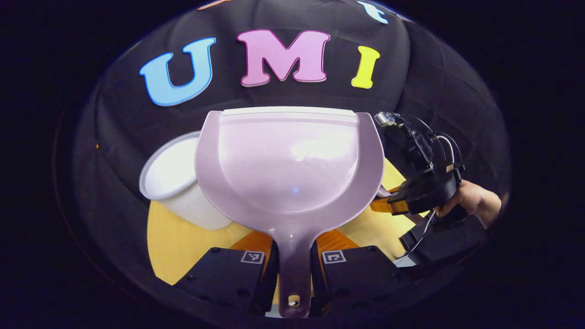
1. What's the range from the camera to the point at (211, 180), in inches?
The camera is 5.2 in from the point at (211, 180).
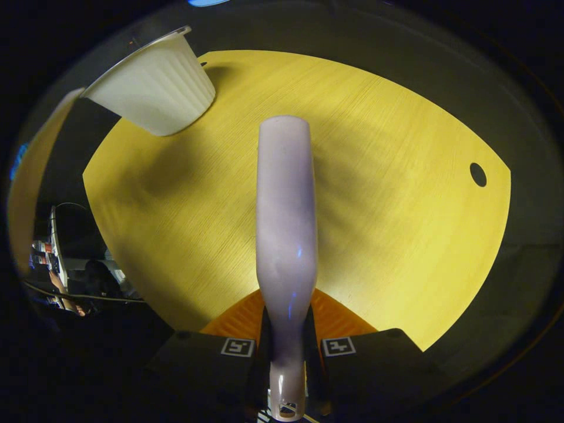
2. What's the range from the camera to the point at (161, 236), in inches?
The camera is 8.6 in from the point at (161, 236).
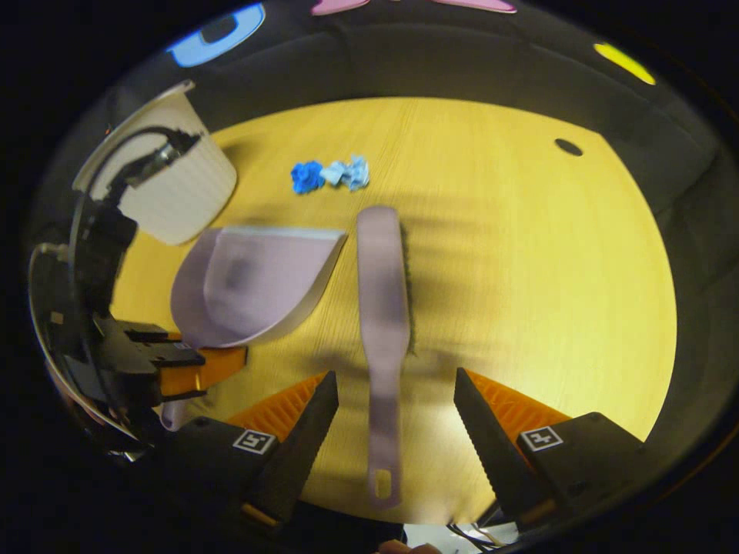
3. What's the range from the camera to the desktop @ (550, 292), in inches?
The camera is 7.0 in from the desktop @ (550, 292).
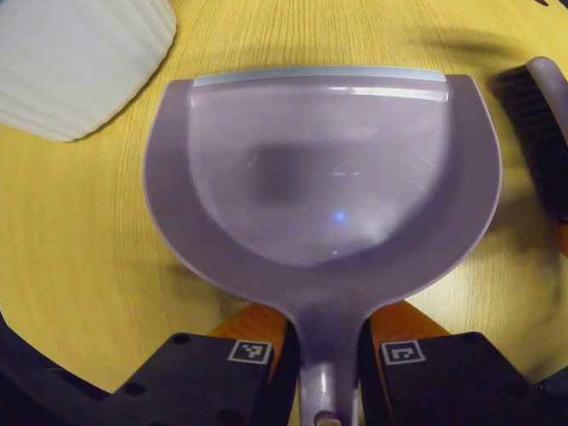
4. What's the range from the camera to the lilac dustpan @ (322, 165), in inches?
The camera is 6.2 in from the lilac dustpan @ (322, 165).
